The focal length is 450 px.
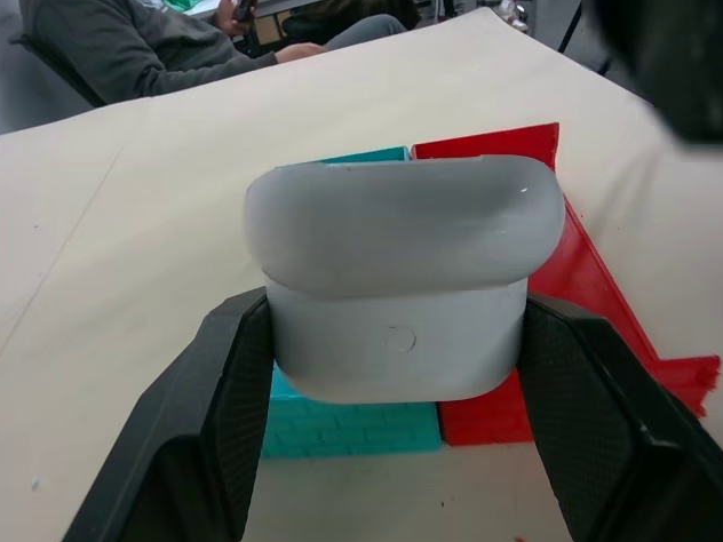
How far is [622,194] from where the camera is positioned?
0.25m

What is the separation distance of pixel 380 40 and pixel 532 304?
1.877 feet

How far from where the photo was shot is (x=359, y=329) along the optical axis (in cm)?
8.3

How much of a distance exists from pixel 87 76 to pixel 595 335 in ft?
3.35

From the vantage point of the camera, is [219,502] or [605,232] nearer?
[219,502]

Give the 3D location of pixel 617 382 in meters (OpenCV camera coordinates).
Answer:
(0.036, 0.016, 0.063)

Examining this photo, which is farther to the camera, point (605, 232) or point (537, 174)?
point (605, 232)

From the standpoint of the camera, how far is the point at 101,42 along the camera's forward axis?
0.83 metres

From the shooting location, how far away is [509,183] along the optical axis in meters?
0.08

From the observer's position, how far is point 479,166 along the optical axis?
0.08 meters

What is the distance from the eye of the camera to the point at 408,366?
84 millimetres

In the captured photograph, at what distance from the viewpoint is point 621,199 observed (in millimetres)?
249

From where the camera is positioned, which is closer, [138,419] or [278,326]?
[138,419]

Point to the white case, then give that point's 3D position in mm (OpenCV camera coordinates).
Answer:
[400, 279], at (7, 1, 77)

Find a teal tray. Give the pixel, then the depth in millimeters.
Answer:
[340,427], 135 millimeters

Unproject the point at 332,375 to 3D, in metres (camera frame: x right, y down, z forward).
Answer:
(-0.006, 0.020, 0.087)

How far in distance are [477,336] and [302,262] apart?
35 millimetres

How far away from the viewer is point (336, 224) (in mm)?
74
